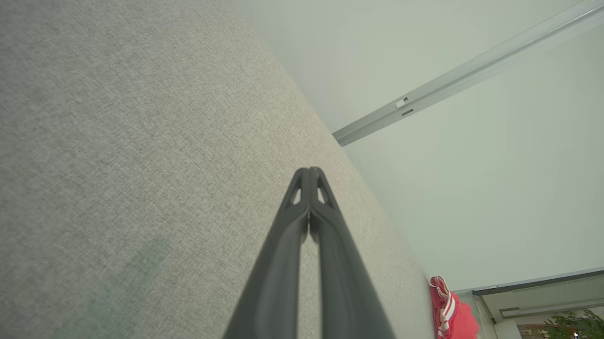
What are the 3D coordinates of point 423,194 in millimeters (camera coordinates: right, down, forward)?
(419, 107, 795)

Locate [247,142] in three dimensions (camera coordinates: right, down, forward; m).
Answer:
(-0.055, -0.022, 0.237)

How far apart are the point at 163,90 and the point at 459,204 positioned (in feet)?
2.975

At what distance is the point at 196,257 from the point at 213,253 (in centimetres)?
1.3

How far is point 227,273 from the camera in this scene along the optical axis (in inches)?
6.61

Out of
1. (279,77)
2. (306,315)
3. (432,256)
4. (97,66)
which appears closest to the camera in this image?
(97,66)

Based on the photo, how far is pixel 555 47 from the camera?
0.480 meters

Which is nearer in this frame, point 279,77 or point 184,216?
point 184,216

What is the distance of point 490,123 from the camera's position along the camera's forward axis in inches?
24.32

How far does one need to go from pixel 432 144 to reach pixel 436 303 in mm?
423

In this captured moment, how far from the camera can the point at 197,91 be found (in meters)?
0.211

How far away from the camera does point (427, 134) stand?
66.9 centimetres

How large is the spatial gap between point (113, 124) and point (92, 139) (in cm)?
1.6

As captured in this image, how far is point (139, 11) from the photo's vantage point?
0.195 metres

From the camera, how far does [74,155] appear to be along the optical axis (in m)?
0.123

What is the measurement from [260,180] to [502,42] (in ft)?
2.102

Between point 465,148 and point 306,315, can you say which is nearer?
point 306,315

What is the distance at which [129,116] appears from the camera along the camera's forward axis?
0.154 meters

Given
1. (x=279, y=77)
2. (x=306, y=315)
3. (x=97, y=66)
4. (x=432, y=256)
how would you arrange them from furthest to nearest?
(x=432, y=256) > (x=279, y=77) > (x=306, y=315) > (x=97, y=66)

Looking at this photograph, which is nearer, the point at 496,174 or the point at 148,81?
the point at 148,81

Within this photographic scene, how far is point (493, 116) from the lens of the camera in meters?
0.605

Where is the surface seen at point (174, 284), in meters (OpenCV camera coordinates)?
(-0.079, 0.075, 0.140)

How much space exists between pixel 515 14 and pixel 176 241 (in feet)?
2.410
